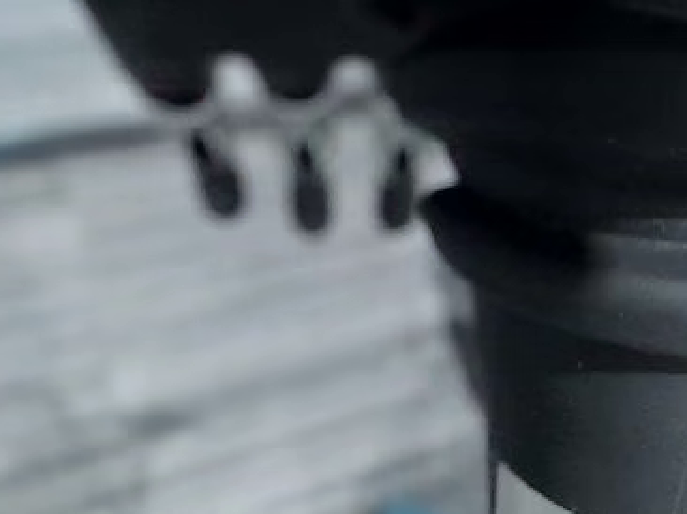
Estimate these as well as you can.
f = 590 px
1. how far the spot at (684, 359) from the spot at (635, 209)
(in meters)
Measured in 3D, the distance from the spot at (684, 359) to the spot at (635, 209) is 0.020 meters.
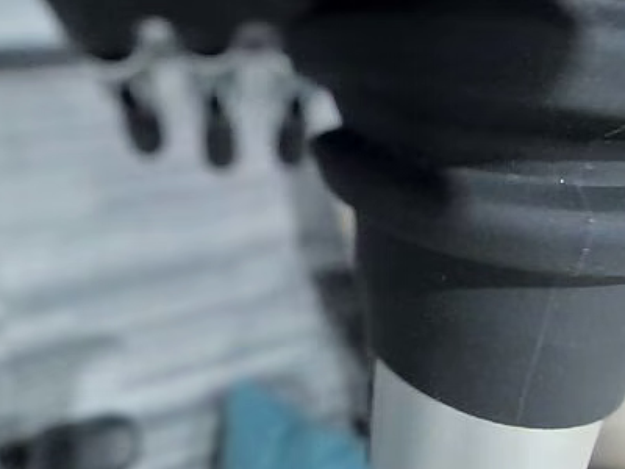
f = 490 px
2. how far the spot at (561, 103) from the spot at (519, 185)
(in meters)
Measured in 3D, the distance from the spot at (561, 103) to the spot at (519, 185) is 0.012 meters.
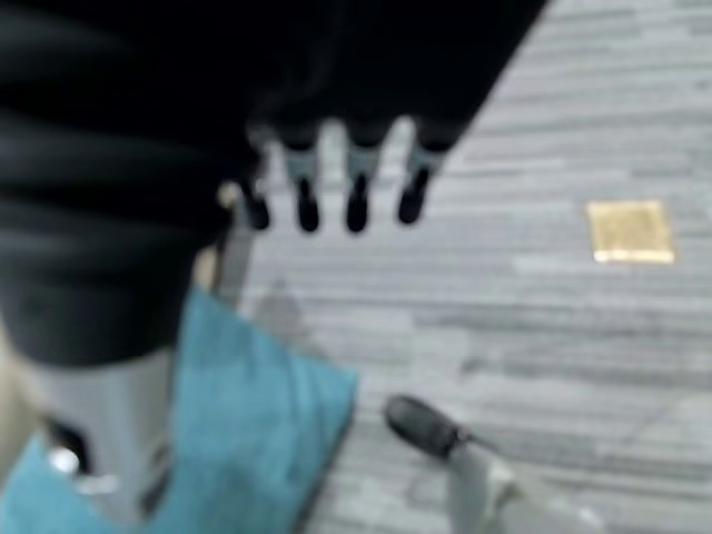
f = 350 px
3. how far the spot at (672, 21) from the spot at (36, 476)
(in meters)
Measured in 3D, the distance from the spot at (672, 21) to the spot at (36, 476) is 1.219 meters.
